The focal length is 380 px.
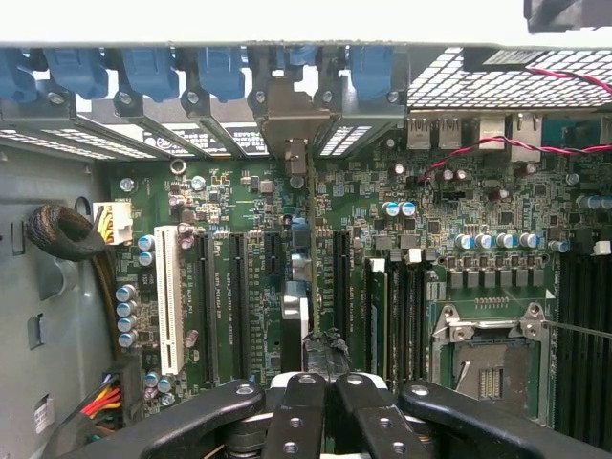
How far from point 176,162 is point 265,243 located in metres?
0.072

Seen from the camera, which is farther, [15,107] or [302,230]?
[302,230]

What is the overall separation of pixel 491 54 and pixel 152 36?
3.01 inches

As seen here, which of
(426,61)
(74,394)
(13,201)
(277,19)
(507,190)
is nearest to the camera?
(277,19)

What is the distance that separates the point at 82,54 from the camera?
0.328ft

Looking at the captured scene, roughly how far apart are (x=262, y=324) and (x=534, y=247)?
0.583 ft

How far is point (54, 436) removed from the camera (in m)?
0.173

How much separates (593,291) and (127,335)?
0.962 feet

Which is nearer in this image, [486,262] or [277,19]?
[277,19]

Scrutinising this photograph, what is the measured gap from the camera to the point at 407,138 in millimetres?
214

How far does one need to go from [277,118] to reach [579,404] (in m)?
0.271

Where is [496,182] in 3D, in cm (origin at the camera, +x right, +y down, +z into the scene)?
(11.9, -3.2, 23.2)

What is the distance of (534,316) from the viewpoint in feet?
0.783

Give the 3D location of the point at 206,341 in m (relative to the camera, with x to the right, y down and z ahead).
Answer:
(-0.061, 0.066, 0.231)

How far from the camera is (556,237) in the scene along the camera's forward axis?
0.236 meters

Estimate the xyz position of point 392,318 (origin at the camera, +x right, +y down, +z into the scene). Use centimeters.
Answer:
(5.4, 5.3, 23.3)

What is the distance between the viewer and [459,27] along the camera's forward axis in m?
0.076

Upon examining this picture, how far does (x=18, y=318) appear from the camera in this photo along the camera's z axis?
159mm

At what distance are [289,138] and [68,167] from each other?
12.3 centimetres

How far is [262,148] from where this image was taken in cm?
21.9

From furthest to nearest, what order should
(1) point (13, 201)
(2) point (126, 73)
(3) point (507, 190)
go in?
(3) point (507, 190) → (1) point (13, 201) → (2) point (126, 73)

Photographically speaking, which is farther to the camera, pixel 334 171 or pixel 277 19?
pixel 334 171

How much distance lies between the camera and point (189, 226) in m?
0.222
